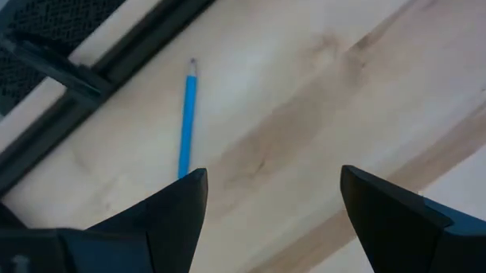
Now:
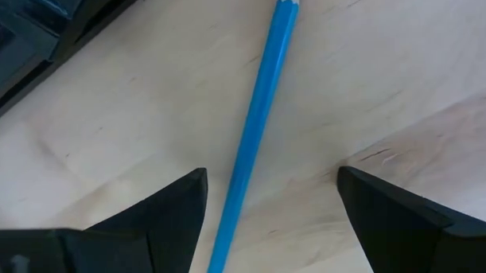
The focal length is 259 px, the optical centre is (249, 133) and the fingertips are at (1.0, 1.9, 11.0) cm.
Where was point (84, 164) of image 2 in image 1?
[102, 168]
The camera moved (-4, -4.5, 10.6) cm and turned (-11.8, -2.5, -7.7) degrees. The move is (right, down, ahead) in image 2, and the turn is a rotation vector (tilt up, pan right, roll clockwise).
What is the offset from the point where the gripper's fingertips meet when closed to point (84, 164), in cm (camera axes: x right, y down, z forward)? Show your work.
In image 1: (102, 168)
Lens distortion: small
With the camera's turn undone = (102, 168) rotated by (11.8, 2.5, 7.7) degrees = (117, 96)
Shift in y = 96 - 164 = -68 px
Pixels from centre = 96 - 133 = -37 px
Depth = (focal length * move down - pixels from centre * move ahead) / shift = (259 * (-4.5) - (-37) * 10.6) / (-68) = (-1165.5 - (-392.2)) / (-68) = -773.3 / (-68) = 11.4 cm
Right of the camera = (x - centre x) * depth / focal length = (84 - 249) * 11.4 / 259 = -7.3 cm
Down from the camera = (y - centre y) * depth / focal length = (164 - 133) * 11.4 / 259 = 1.4 cm
Offset = (right, down, depth) - fingertips = (-7.3, 1.4, 11.4) - (1.0, 1.9, 11.0) = (-8.3, -0.5, 0.4) cm
Would the fingertips close on that exact spot? no
